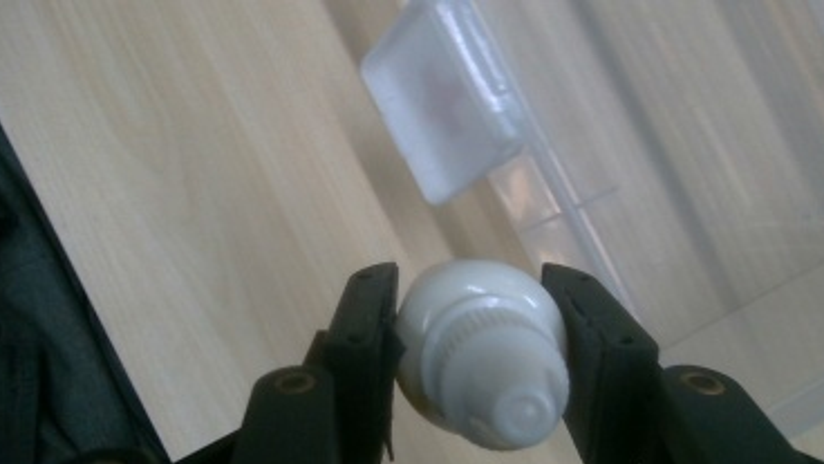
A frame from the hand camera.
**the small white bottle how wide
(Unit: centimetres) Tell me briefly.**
About 2.7 centimetres, judging by the image.

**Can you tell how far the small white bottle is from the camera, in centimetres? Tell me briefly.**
7.2 centimetres, roughly.

